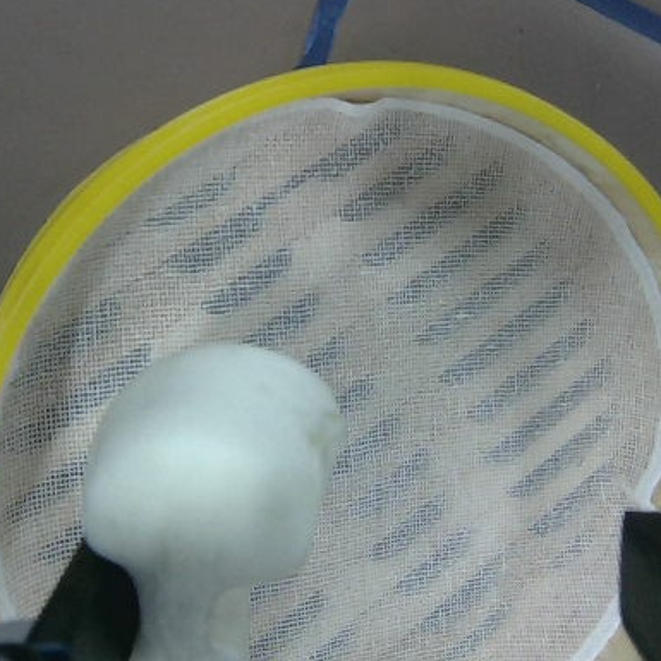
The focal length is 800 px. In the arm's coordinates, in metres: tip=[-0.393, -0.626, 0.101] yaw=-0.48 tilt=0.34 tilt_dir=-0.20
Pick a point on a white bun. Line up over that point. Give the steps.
White bun: at (213, 474)
Spot straight below the gripper: (247, 425)
Error right in the picture ~ -0.032 m
Error up in the picture ~ 0.016 m, ignoring height (the point only appears below the landing spot because of the viewpoint)
Picture right, in the arm's axes = (cos(yaw), sin(yaw)) = (cos(-0.48), sin(-0.48)) = (0.887, -0.462)
Picture up, in the arm's axes = (-sin(yaw), cos(yaw)) = (0.462, 0.887)
Move = error right * picture right + error up * picture up = -0.032 * (0.887, -0.462) + 0.016 * (0.462, 0.887) = (-0.021, 0.029) m
New position = tip + move = (-0.393, -0.626) + (-0.021, 0.029) = (-0.414, -0.597) m
Distance to move = sqrt((-0.021)**2 + 0.029**2) = 0.036 m
Lined up before the move (within 0.02 m)? 0.036 >= 0.02, so no
